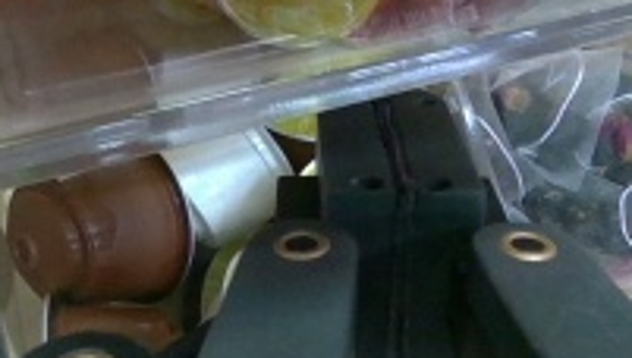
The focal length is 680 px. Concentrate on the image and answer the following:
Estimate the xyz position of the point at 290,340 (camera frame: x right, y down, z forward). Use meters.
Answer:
(-0.002, 0.015, 0.064)

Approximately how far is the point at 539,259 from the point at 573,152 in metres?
0.176

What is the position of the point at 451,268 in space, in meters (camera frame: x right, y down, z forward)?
(0.017, 0.011, 0.087)

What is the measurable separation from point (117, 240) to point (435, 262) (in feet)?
0.368

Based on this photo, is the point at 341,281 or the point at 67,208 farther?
the point at 67,208

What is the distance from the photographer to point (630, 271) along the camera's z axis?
225 mm

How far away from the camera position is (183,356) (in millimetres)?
66

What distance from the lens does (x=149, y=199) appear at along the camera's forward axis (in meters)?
0.183

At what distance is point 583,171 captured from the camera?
0.787ft

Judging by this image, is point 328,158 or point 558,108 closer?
point 328,158

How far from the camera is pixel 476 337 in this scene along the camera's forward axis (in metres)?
0.079

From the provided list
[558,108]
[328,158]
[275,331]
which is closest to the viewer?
[275,331]

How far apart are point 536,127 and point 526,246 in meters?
0.160

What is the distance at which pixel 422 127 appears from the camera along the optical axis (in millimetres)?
104

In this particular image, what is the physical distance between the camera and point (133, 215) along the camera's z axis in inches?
7.10

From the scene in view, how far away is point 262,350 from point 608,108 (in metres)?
0.212

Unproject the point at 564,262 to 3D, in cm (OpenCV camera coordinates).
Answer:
(2.7, 0.9, 7.5)

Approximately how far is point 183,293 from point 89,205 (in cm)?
3.6

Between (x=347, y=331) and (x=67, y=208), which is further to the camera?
(x=67, y=208)

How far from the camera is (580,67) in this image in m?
0.233

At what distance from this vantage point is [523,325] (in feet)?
0.213

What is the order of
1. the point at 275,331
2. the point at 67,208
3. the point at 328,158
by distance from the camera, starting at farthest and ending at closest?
the point at 67,208
the point at 328,158
the point at 275,331

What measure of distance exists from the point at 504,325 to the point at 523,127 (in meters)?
0.171
